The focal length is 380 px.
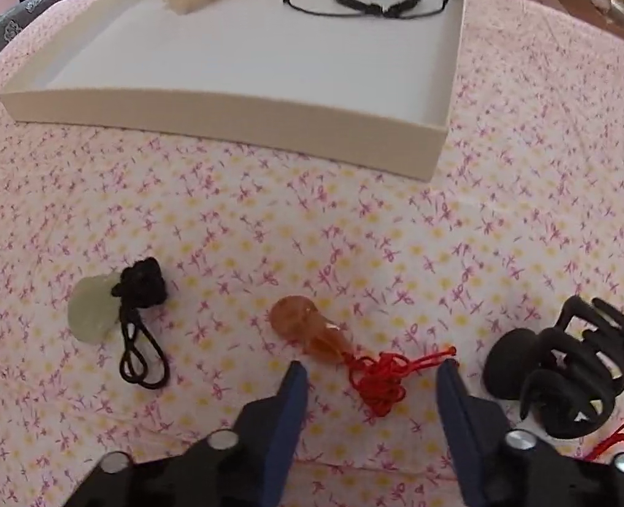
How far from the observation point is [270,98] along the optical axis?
153 millimetres

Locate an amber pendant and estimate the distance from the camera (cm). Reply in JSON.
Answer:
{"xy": [310, 334], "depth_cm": 13.7}

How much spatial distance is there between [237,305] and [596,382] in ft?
0.425

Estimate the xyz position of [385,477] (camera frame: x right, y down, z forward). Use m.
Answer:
(0.023, 0.078, 0.112)

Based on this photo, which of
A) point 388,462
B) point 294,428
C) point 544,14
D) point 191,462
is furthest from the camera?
point 544,14

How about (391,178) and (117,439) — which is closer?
(117,439)

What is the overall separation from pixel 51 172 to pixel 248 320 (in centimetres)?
17.0

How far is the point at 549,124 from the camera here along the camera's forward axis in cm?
19.0

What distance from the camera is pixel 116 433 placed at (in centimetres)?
12.4

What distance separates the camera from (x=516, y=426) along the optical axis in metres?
0.116

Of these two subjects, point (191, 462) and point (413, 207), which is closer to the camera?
point (191, 462)

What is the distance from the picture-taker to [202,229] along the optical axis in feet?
0.541

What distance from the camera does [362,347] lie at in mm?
136

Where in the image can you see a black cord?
[143,284]

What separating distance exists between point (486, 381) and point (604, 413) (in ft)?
0.162

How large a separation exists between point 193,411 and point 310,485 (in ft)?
0.166

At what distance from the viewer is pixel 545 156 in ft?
0.582

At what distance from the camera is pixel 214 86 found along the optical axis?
0.215m

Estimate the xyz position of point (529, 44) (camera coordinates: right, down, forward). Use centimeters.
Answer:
(16.9, -17.6, 23.7)
